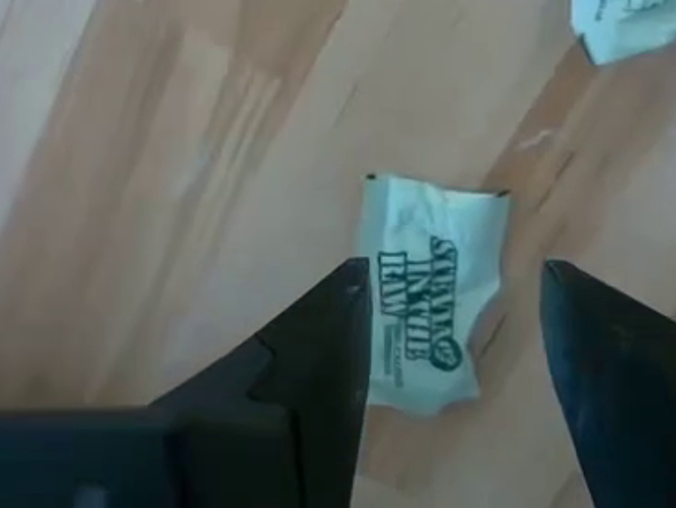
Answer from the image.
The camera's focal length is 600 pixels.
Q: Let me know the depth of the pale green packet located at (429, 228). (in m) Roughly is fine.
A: 0.13 m
